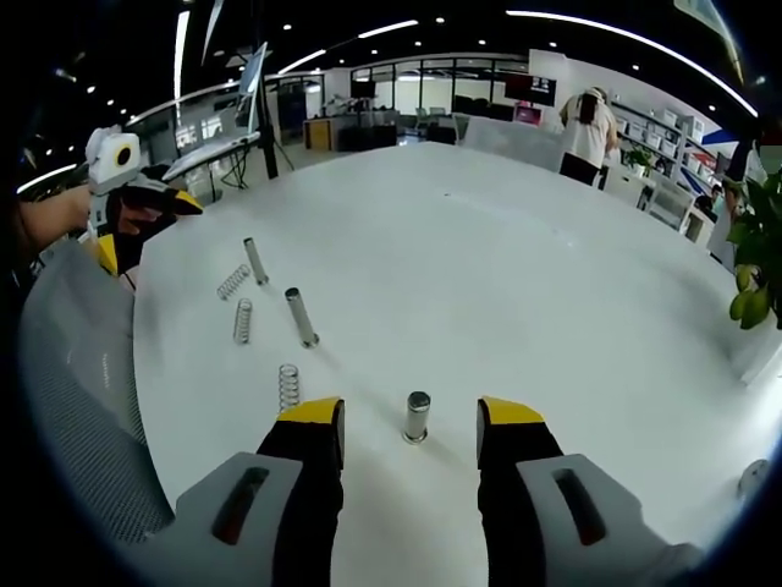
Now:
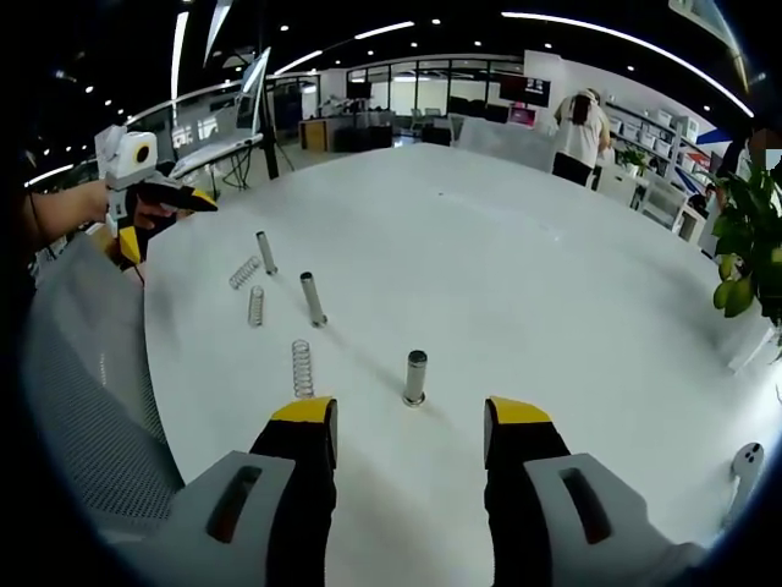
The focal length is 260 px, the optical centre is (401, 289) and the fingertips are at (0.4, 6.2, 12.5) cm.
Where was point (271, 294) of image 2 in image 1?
[260, 306]
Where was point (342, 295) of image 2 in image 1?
[336, 309]
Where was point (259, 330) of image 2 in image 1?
[246, 349]
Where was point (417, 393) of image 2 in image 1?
[418, 431]
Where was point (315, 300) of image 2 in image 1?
[304, 318]
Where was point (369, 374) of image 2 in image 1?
[364, 404]
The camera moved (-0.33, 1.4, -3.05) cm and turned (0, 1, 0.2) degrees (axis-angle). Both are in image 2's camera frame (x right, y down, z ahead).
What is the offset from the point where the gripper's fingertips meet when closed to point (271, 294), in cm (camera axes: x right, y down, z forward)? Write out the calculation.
Same point in image 1: (260, 306)
Lens distortion: too large to triangulate
Depth by eye ≈ 27.6 cm
Right of the camera ≈ -15.1 cm
Down from the camera ≈ 0.5 cm
From the fingertips = (right, down, depth) - fingertips = (-15.1, 0.5, 27.6) - (0.4, 6.2, 12.5) = (-15.5, -5.7, 15.1) cm
Would closing now pinch that exact spot? no
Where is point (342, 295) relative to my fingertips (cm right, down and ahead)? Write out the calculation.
Same point in image 1: (336, 309)
Lens distortion: too large to triangulate
Depth by eye ≈ 27.5 cm
Right of the camera ≈ -6.4 cm
Down from the camera ≈ 0.6 cm
From the fingertips = (right, down, depth) - fingertips = (-6.4, 0.6, 27.5) - (0.4, 6.2, 12.5) = (-6.8, -5.6, 15.0) cm
Would closing now pinch that exact spot? no
